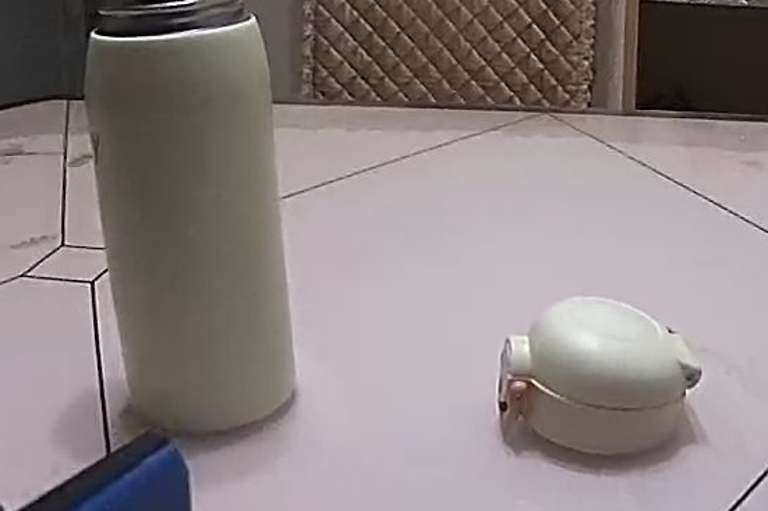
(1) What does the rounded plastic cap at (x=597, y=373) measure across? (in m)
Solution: 0.068 meters
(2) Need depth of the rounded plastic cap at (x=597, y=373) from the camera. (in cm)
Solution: 35.2 centimeters
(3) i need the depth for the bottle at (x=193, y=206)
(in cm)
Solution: 34.1 centimeters
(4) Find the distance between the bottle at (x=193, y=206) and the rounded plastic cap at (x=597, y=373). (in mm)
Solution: 149 millimeters
